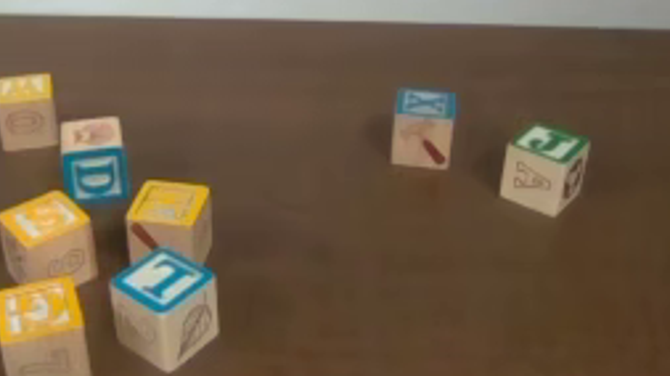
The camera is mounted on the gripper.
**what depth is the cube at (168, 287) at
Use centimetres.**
~33 centimeters

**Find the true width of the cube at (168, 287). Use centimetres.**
~4 centimeters

